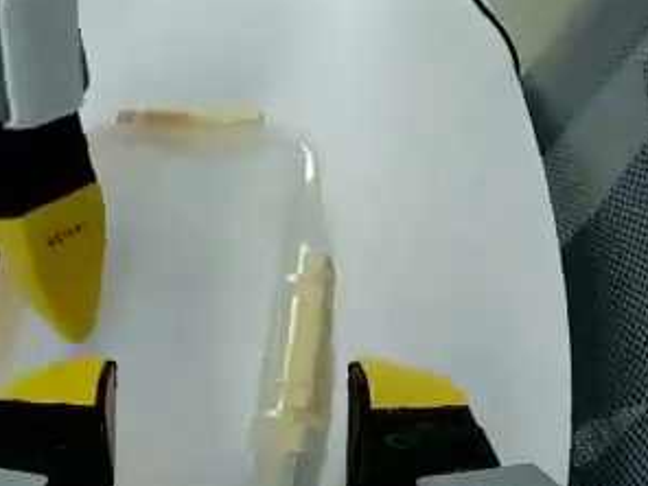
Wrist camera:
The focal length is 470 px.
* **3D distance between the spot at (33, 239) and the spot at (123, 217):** 0.149 m
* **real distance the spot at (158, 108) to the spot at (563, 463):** 0.302 m
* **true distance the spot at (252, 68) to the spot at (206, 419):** 0.217 m
